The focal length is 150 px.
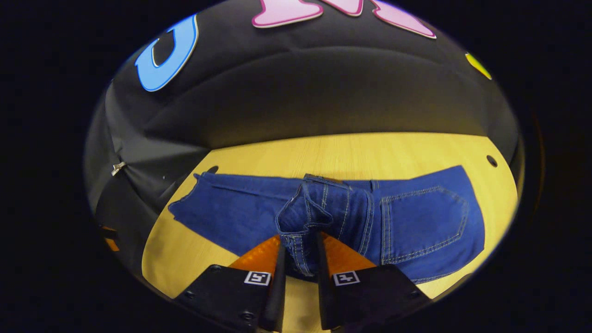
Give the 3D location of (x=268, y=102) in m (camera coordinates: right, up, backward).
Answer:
(-0.066, 0.181, -0.311)

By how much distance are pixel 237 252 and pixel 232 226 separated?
0.055 metres

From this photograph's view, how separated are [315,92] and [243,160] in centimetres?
28.4

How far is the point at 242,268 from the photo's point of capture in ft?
0.233

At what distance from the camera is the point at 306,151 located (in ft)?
1.175

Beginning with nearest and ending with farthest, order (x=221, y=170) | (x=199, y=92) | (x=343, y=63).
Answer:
(x=343, y=63)
(x=199, y=92)
(x=221, y=170)

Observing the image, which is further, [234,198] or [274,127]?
[274,127]

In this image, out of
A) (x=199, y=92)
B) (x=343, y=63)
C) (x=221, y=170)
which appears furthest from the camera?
(x=221, y=170)

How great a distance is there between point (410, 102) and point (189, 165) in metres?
1.218

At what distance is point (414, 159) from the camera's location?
9.74 inches

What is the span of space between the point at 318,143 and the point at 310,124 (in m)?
0.060

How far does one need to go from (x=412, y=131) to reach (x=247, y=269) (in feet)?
1.515

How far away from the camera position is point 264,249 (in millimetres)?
104

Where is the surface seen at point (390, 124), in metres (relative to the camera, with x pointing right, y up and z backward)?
(0.237, 0.133, -0.306)

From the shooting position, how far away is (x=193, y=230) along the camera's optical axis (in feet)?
0.752

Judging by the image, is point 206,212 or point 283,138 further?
point 283,138

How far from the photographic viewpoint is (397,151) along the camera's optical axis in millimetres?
277

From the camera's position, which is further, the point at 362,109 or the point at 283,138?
the point at 283,138

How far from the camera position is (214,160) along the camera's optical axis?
472 mm

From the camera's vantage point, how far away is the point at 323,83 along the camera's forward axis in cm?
24.8

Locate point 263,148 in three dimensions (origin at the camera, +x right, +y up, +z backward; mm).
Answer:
(-98, 74, -427)

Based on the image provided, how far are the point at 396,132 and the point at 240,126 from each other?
0.440m

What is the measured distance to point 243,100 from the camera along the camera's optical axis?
0.307 m
